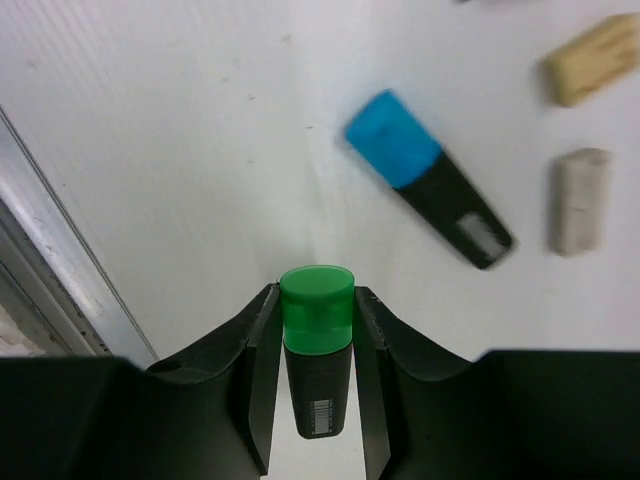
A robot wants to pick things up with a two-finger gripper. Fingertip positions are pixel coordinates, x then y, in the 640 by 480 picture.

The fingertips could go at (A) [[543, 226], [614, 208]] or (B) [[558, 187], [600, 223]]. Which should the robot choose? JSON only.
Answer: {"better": "A", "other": "slips"}

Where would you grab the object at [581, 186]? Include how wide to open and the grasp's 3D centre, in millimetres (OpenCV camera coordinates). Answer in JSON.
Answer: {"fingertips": [[543, 215], [617, 197]], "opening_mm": 38, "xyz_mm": [129, -16, 190]}

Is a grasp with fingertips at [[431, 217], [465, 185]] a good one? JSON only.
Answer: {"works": false, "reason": "too_narrow"}

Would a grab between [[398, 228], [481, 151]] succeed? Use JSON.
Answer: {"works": true}

